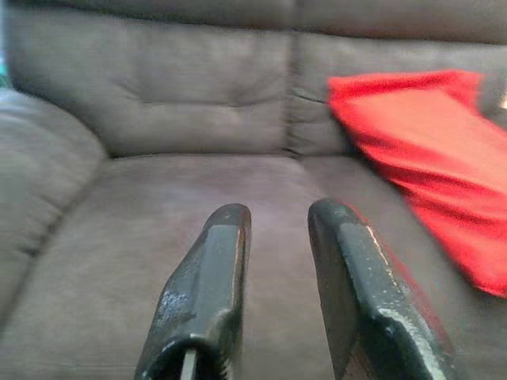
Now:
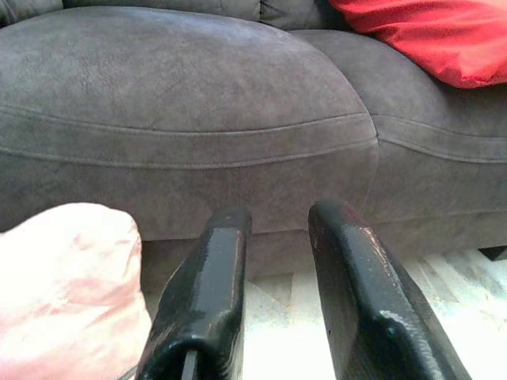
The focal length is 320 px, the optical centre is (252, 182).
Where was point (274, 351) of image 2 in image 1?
out of view
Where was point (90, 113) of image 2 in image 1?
[119, 360]
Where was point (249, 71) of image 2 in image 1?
[265, 288]
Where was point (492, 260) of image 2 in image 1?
out of view
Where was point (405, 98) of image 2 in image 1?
[425, 293]
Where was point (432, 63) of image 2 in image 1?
[454, 248]
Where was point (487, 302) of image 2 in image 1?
out of view
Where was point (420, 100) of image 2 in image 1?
[441, 294]
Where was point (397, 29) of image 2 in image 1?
[418, 193]
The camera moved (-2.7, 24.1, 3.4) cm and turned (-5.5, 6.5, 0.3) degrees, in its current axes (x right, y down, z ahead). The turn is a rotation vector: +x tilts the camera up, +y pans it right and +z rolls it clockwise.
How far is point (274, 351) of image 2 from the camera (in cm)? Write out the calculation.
Same point in image 1: out of view, so can't triangulate
Estimated depth ~ 54.9 cm
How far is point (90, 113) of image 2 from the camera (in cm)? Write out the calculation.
Same point in image 1: (119, 360)
Lens distortion: small
With the camera's turn undone = (119, 360) rotated by (5.5, -6.5, -0.3) degrees = (83, 331)
Disparity in y = 331 - 113 = 218 px
Pixels from centre = 331 - 182 = 149 px
Depth = (focal length * move down - pixels from centre * move ahead) / disparity = (320 * 24.1 - 149 * 3.4) / 218 = (7712 - 506.6) / 218 = 7205.4 / 218 = 33.1 cm
